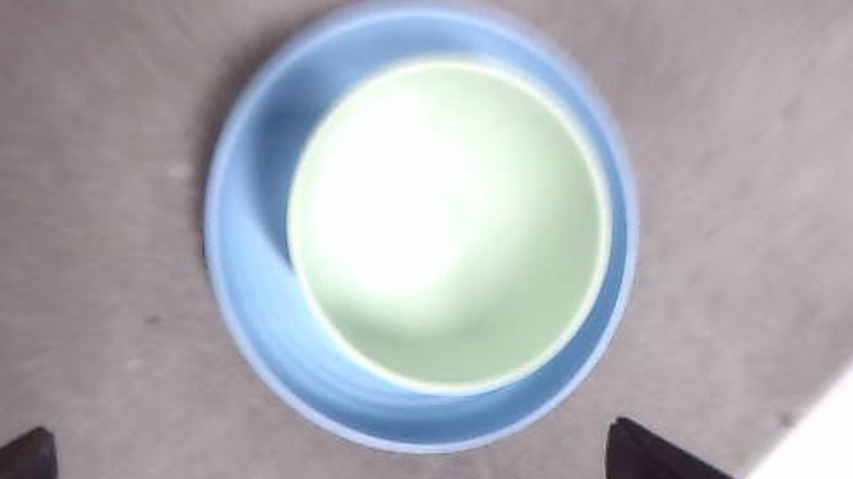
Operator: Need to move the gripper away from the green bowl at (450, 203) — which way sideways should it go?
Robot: left
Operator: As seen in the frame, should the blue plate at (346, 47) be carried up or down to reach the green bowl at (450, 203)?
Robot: down
